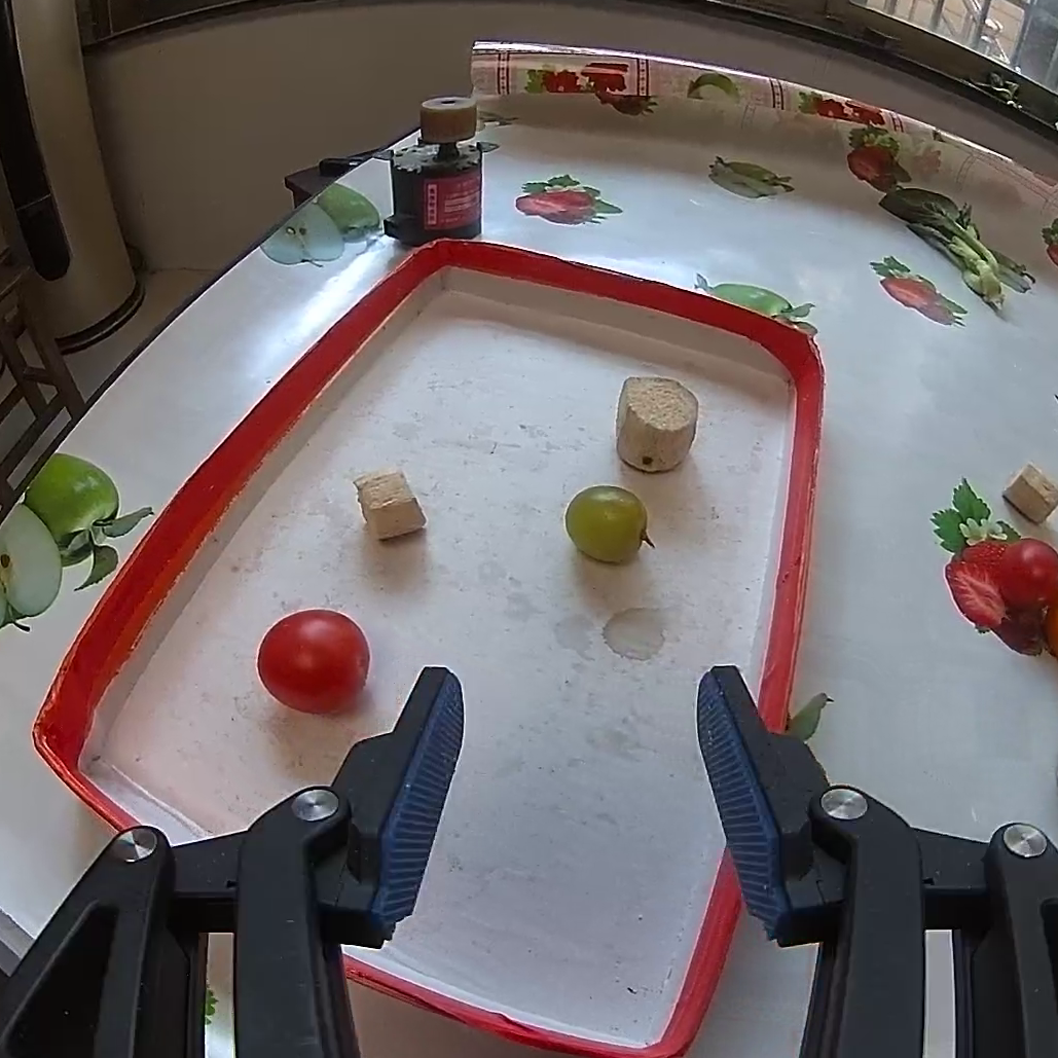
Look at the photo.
When the small tan cube-like block at column 390, row 506 is moved to the green grape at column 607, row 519, does it go right or left in the photo?
A. left B. right
B
quick one: does the green grape move right or left to get to the red cherry tomato at column 315, row 654?
A. right B. left
B
Is the green grape too wide to fit between the fingers when they open to 5.4 cm?
A. Yes B. No
B
quick one: in the image, would the small tan cube-like block at column 390, row 506 go down or up to get to the red-rimmed tray at column 578, row 877?
A. down B. up
A
Is the red-rimmed tray at column 578, row 877 to the right of the small tan cube-like block at column 390, row 506 or to the left of it, in the image?
A. left B. right
B
